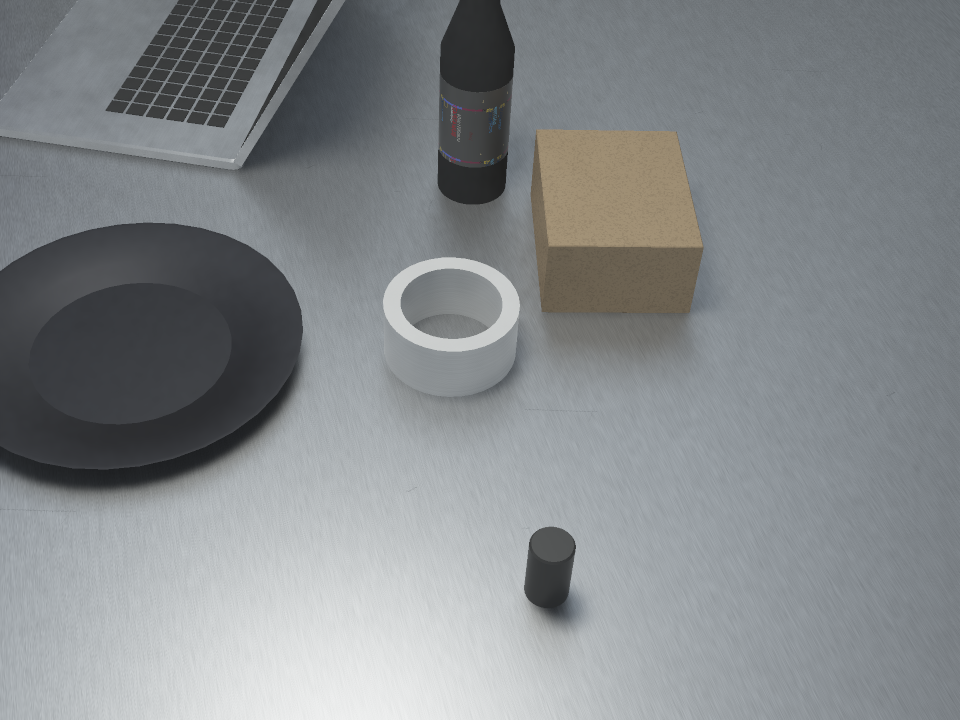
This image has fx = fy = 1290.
What distance separates the plate near (x=139, y=344) from the camera?
=> 97.3cm
What distance separates the box near (x=613, y=222) from the camera?
=> 99.3cm
What distance separates the point at (x=81, y=477) from the camera?
=> 88.8cm
What distance separates the cylinder near (x=549, y=567) from the camera?
=> 79.6cm
